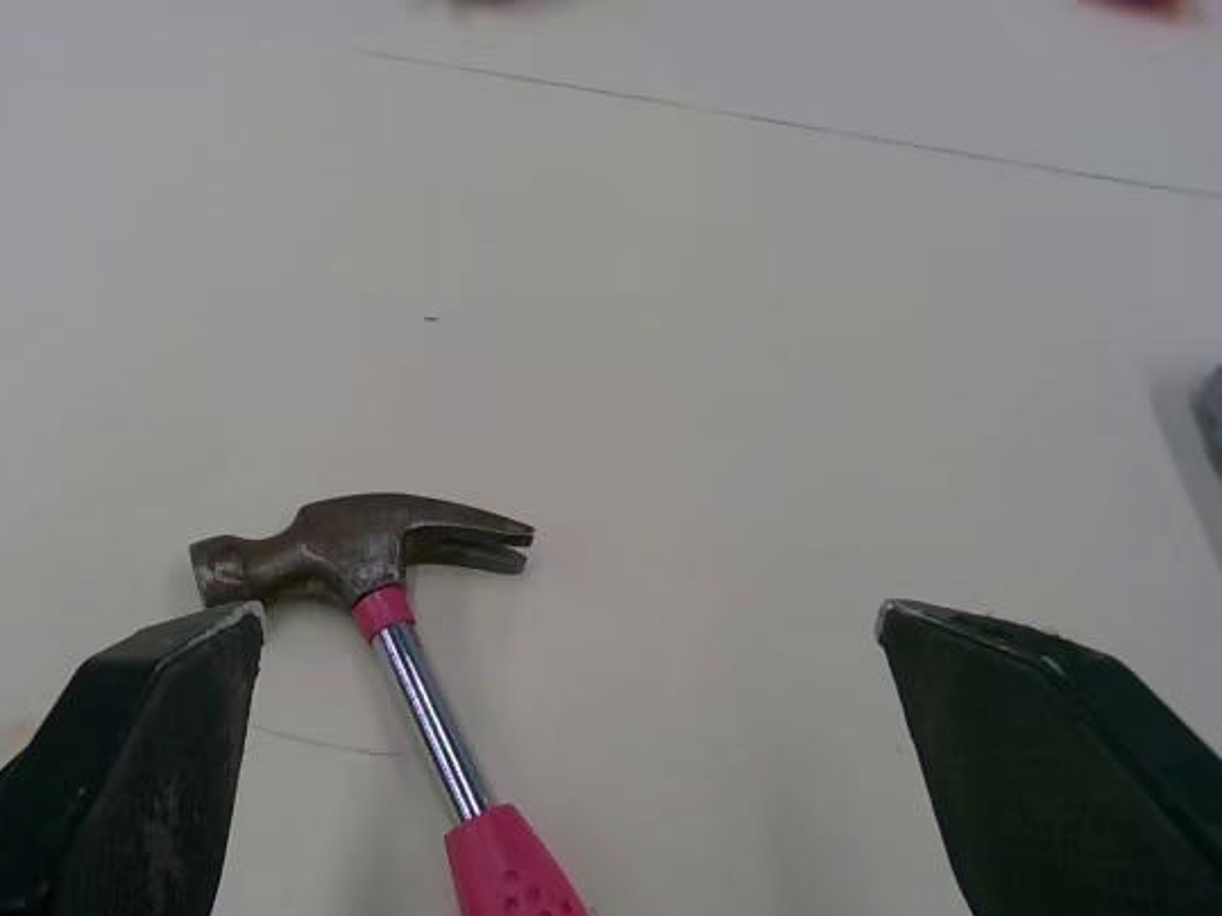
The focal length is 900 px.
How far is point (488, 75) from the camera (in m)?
0.324
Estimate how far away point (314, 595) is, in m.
0.194
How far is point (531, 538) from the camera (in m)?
0.203
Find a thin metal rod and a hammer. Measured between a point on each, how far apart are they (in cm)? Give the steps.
Thin metal rod: at (397, 645), depth ≈ 18.3 cm
Hammer: at (348, 549), depth ≈ 19.1 cm
Offset across the image ≈ 2.3 cm
Depth offset = 19.1 − 18.3 = 0.8 cm
Total distance = √(offset across the image² + depth offset²) = √(2.3² + 0.8²) = 2.4 cm
